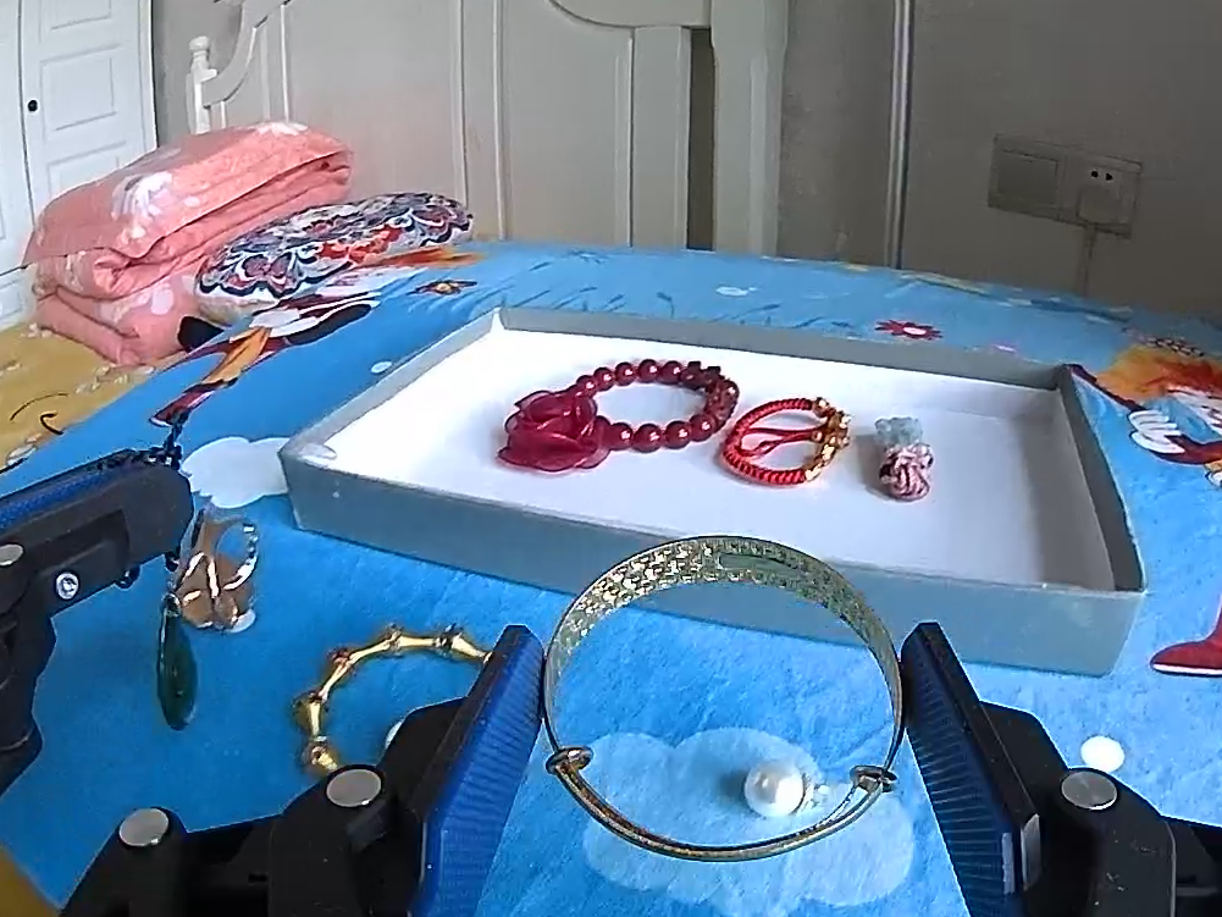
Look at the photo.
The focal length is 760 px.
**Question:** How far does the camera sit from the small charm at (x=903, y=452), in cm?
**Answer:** 28.1

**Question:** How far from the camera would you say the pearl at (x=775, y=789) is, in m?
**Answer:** 0.160

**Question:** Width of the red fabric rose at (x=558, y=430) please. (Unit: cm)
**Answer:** 4.2

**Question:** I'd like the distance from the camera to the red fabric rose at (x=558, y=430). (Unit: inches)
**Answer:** 11.4

